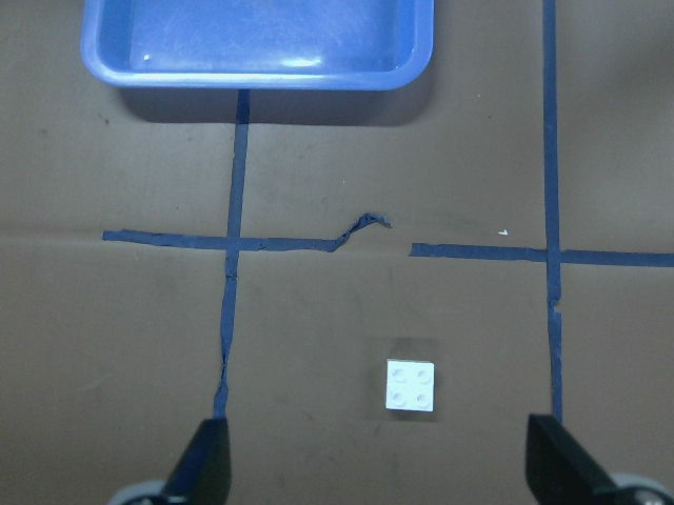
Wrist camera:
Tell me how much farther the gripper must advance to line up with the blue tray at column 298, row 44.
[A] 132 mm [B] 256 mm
B

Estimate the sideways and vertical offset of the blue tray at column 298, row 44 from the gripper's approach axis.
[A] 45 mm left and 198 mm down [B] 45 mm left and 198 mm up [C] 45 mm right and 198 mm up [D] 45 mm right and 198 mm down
B

